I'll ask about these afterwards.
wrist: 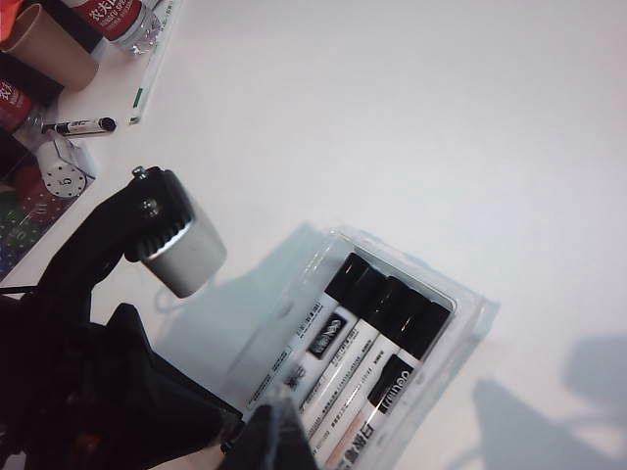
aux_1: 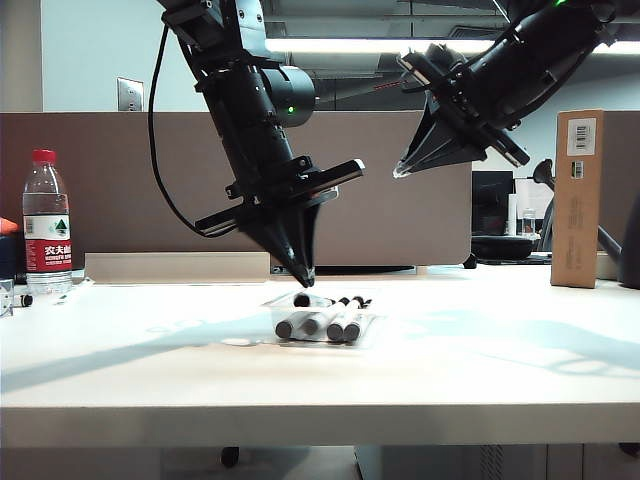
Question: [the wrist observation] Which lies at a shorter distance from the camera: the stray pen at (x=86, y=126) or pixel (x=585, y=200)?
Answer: Pixel (x=585, y=200).

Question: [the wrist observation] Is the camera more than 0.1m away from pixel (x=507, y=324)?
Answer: Yes.

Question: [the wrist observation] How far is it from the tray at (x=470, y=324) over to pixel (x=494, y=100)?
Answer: 0.157m.

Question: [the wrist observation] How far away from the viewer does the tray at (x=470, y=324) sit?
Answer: 0.224m.

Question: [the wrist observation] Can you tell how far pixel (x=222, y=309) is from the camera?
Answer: 0.334m.

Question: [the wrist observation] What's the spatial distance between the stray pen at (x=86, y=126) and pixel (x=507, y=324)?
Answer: 0.512m.

